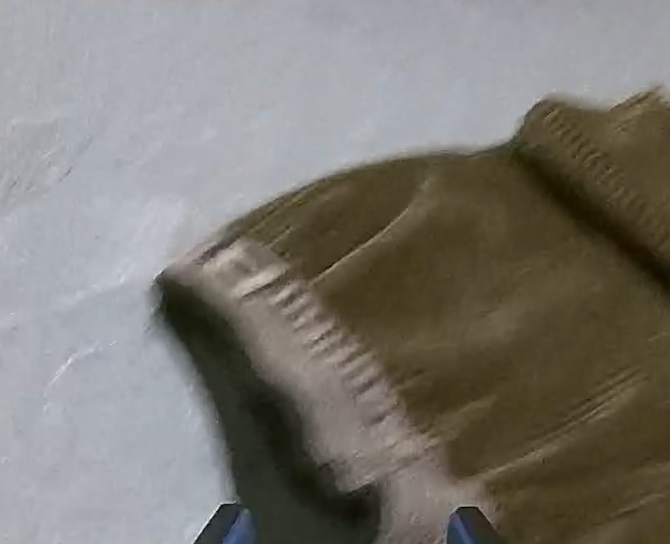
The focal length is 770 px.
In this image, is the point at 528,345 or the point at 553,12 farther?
the point at 553,12

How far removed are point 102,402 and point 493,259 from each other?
19.2cm

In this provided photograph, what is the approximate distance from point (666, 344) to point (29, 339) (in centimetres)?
29.4

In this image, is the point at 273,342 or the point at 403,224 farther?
the point at 403,224

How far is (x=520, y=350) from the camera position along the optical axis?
1.074 feet

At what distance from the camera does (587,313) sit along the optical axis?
35.4cm

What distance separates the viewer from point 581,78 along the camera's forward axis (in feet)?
1.928

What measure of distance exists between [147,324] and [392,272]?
4.40 inches

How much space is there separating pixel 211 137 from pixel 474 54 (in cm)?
24.2

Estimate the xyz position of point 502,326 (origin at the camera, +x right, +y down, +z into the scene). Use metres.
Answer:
(0.074, 0.024, 0.336)

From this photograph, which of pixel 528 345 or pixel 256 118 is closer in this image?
pixel 528 345

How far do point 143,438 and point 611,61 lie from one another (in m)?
0.519

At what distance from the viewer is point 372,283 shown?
1.103 ft

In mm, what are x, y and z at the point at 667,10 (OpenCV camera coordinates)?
(358, -291, 758)

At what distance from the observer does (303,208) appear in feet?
1.206

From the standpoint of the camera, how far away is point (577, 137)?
429mm

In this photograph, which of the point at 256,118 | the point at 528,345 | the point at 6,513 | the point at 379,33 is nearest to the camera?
the point at 6,513

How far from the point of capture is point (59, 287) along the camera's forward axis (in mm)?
347

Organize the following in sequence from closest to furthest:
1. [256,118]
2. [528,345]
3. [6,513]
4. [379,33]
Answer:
1. [6,513]
2. [528,345]
3. [256,118]
4. [379,33]

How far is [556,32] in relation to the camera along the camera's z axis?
0.648 metres

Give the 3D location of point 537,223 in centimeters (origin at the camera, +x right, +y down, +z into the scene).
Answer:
(10.8, -2.7, 40.3)

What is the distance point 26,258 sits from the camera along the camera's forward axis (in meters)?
0.356

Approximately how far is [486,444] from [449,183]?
169mm
